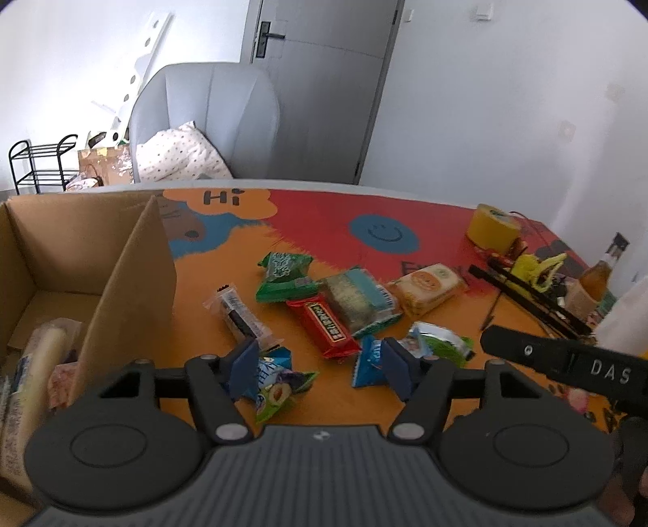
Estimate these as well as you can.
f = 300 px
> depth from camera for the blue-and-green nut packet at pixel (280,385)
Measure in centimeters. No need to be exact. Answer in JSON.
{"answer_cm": 17}
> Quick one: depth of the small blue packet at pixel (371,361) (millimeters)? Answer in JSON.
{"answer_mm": 212}
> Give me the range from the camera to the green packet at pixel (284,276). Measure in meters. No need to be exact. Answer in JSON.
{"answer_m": 0.25}
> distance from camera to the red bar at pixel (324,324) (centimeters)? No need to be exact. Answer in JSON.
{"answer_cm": 23}
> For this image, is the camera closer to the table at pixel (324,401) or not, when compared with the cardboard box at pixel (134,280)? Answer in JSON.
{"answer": false}
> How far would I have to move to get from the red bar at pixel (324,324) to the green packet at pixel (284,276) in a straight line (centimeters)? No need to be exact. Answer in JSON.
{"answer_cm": 5}
